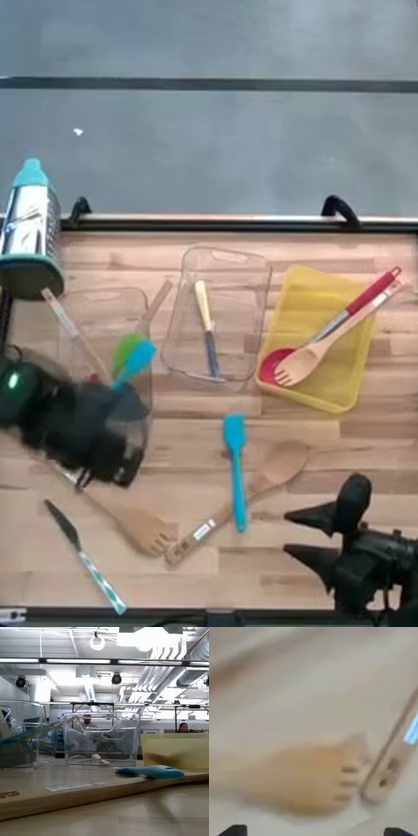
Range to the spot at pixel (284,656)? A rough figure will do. 275 mm.
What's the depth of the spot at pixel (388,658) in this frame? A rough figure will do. 306 mm.
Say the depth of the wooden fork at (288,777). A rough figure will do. 294 mm.
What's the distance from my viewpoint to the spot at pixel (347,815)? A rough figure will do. 332 mm.
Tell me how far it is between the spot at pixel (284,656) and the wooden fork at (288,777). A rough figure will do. 89 mm.
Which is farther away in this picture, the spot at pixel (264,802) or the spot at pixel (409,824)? The spot at pixel (409,824).
